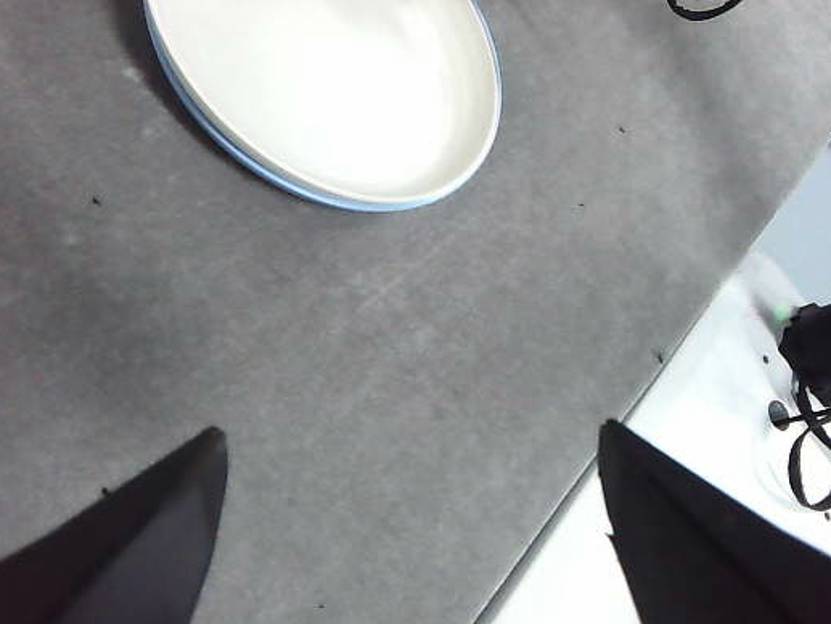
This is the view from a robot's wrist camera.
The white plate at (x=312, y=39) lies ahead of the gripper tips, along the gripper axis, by 31.3 centimeters.
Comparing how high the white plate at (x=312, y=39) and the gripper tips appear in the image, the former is higher.
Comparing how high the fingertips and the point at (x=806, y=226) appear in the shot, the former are lower.
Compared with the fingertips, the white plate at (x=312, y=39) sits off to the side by 5.7 centimeters to the left.
